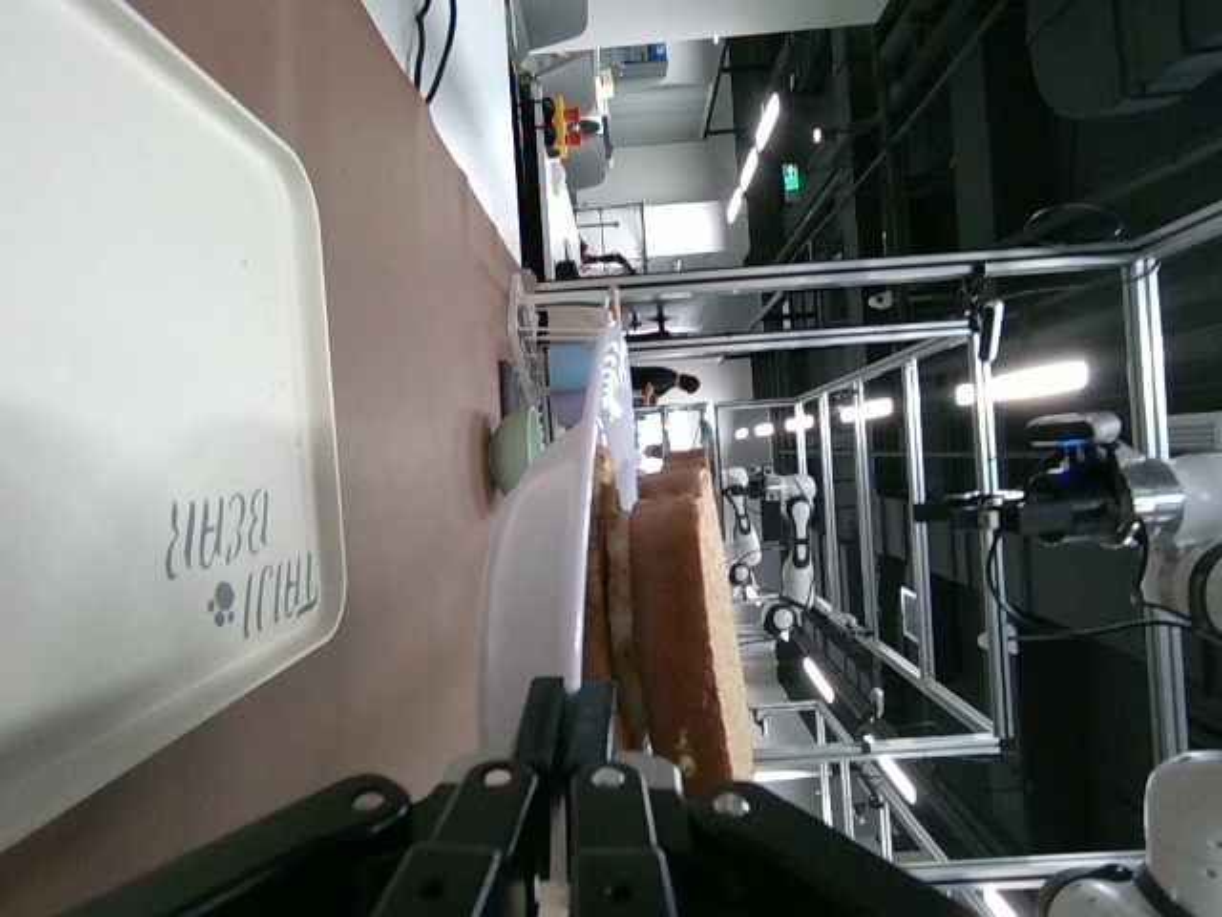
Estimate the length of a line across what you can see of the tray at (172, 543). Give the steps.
Real size ~ 26.9 cm
Opposite edges: (171, 46), (171, 740)
Size in the image = 740 - 46 = 694 px
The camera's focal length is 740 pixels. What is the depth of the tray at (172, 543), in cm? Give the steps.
Distance from the camera = focal length * real size / size in the image = 740 * 26.9 / 694 = 28.7 cm
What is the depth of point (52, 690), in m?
0.23
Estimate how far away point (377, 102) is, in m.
0.58
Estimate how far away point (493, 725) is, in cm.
16.7
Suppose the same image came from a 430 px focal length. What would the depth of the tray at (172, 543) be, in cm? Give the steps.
Distance from the camera = focal length * real size / size in the image = 430 * 26.9 / 694 = 16.7 cm
